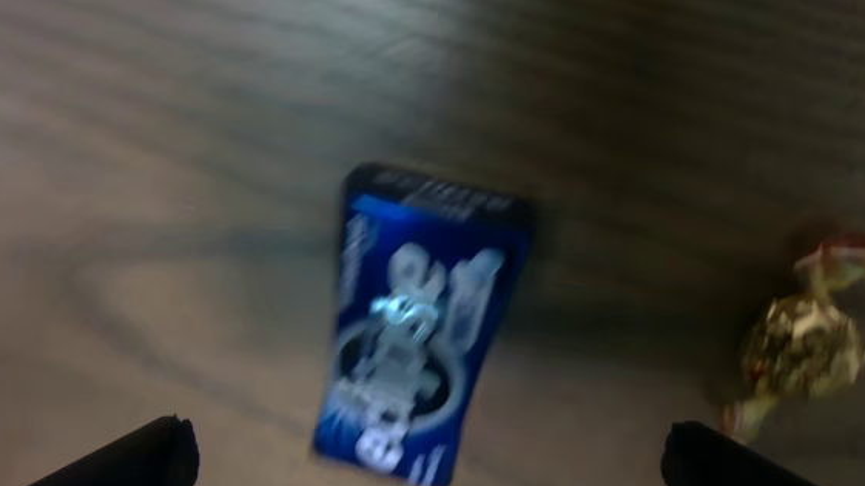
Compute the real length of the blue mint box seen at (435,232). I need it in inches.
3

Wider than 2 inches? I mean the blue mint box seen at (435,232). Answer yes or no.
No.

